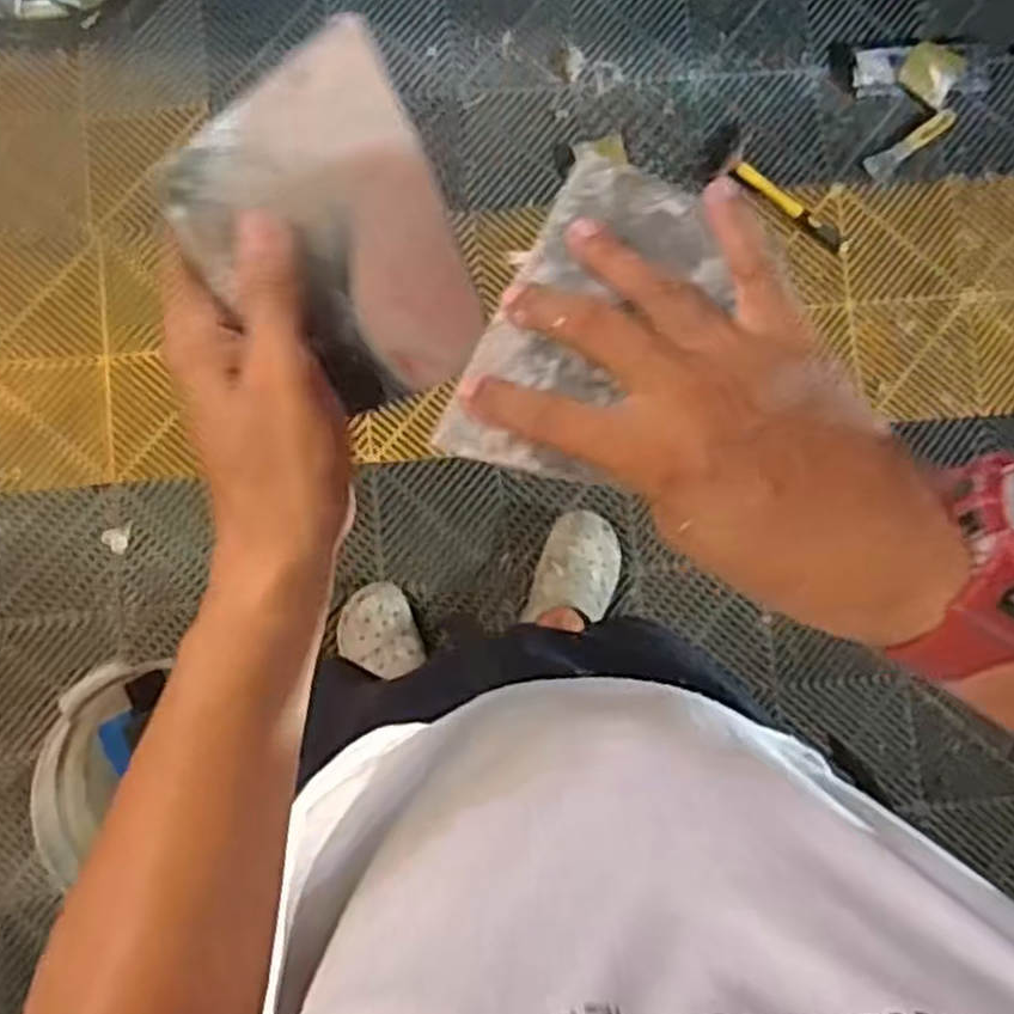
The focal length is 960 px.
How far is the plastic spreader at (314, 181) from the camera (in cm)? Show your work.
Endpoints: (287, 54), (438, 388)
Physical span ≈ 14.4 cm
Span in the image = √((438 - 287)² + (388 - 54)²) = 367 px
Distance = focal length · physical span / span in the image = 960 · 14.4 / 367 = 37.7 cm
